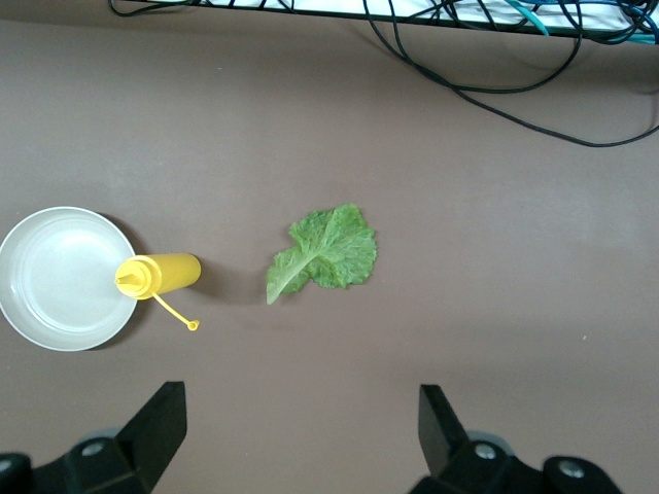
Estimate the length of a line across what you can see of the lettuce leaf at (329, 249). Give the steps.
Real span: about 14.0 cm
Edges: (274, 262), (373, 239)
Apparent span = sqrt((373 - 274)^2 + (262 - 239)^2) = 102 px
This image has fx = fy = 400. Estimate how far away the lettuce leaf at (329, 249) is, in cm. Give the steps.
Depth = focal length * real span / apparent span = 400 * 14.0 / 102 = 54.9 cm
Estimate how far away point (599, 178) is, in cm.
56.1
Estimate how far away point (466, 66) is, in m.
0.556
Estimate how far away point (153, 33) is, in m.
0.554
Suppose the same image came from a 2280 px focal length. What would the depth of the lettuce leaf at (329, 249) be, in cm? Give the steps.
Depth = focal length * real span / apparent span = 2280 * 14.0 / 102 = 312.9 cm
